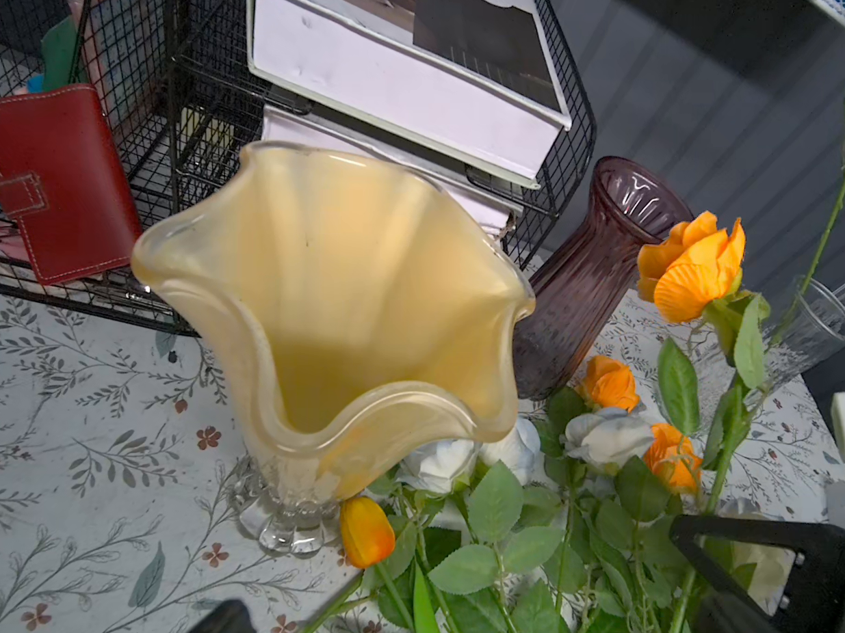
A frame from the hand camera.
If this photo were flipped top-to-bottom, would the orange bud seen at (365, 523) appear to the right or left of the dark purple vase seen at (583, 279)? left
If someone meant to list the dark purple vase seen at (583, 279) and the yellow vase seen at (356, 301) from right to left but mistakenly went left to right, which would they name first, the yellow vase seen at (356, 301) or the dark purple vase seen at (583, 279)? the yellow vase
Which way, left or right, would I slide the gripper in a photo edit to move it toward the orange bud? left
Treated as a south-up map, would the yellow vase seen at (356, 301) lie to the south of the orange bud? yes
To extend this photo's scene beyond the yellow vase seen at (356, 301), continuing away from the gripper, should I add canvas on the left or right edge? left
Someone says the yellow vase seen at (356, 301) is farther from the camera than the dark purple vase seen at (583, 279). Are they right? no
